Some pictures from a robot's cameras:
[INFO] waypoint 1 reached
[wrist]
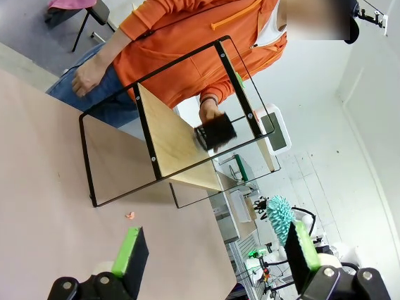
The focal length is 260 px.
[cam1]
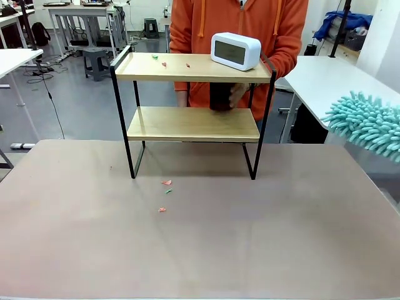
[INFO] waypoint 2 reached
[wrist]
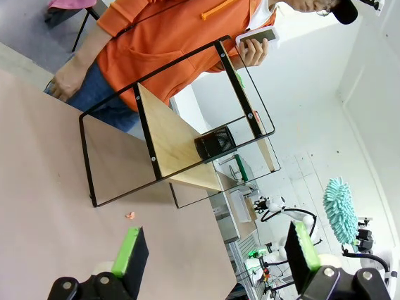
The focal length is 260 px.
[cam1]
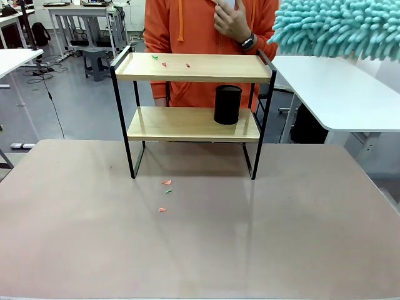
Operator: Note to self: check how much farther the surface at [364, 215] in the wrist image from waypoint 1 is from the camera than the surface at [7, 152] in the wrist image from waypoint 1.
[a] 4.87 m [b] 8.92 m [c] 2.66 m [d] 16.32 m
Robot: [c] 2.66 m
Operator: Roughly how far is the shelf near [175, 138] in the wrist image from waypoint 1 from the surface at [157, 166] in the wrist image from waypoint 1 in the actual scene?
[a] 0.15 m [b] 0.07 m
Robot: [a] 0.15 m
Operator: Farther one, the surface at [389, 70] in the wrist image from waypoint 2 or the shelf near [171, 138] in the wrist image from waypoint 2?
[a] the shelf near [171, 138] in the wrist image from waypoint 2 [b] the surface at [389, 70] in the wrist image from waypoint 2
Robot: [b] the surface at [389, 70] in the wrist image from waypoint 2
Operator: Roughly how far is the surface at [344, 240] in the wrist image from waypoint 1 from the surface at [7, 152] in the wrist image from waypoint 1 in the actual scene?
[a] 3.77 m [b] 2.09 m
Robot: [a] 3.77 m
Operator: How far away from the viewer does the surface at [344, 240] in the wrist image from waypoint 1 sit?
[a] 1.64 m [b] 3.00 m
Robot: [b] 3.00 m
